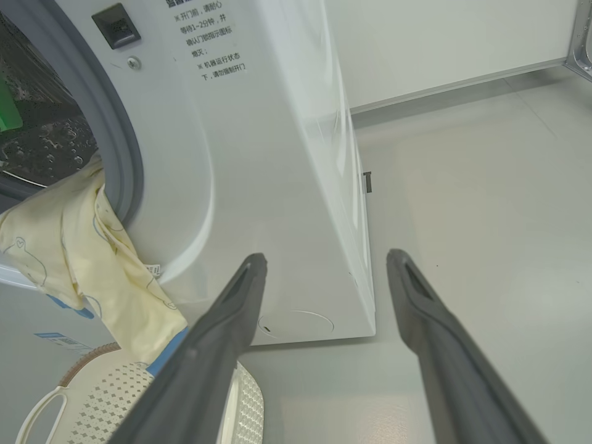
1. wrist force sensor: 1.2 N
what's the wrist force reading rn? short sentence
The wrist force sensor reads 1.2 N.
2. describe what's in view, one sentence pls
A gripper's two dark fingers are in front of a white front-loading washing machine, with pale yellow fabric hanging out of its door opening above a light-coloured basket on a grey floor.
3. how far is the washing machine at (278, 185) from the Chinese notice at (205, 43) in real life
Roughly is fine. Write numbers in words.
One hundred ten millimetres.
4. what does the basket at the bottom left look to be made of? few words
Perforated plastic, by the look
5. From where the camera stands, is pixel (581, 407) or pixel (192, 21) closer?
Pixel (192, 21).
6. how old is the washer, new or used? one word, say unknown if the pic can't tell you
Unknown
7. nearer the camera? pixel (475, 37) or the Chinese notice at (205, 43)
The Chinese notice at (205, 43).
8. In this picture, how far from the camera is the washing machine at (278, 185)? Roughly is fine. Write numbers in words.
Two hundred fifty millimetres.
